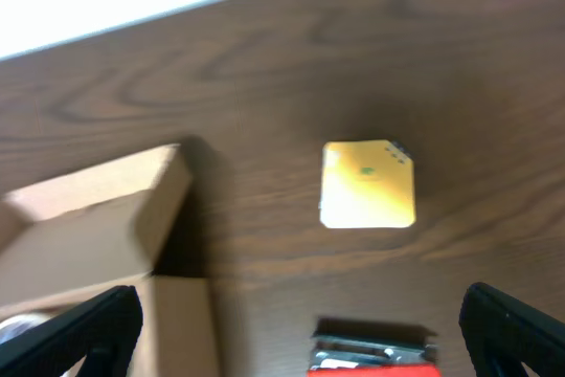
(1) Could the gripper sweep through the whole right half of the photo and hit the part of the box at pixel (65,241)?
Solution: no
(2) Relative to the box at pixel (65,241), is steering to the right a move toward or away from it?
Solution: away from
